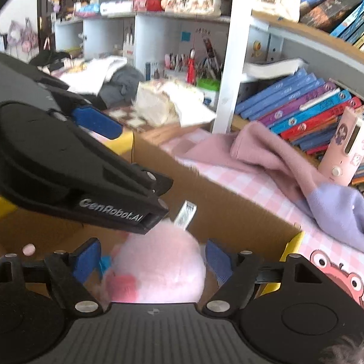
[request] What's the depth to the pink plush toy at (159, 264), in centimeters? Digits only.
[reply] 10.7
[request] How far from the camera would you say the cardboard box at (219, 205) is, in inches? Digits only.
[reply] 9.3
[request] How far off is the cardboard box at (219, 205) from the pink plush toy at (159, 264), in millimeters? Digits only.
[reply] 139
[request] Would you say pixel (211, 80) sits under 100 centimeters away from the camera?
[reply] yes
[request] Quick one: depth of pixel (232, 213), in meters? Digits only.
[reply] 0.229
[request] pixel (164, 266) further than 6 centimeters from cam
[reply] yes
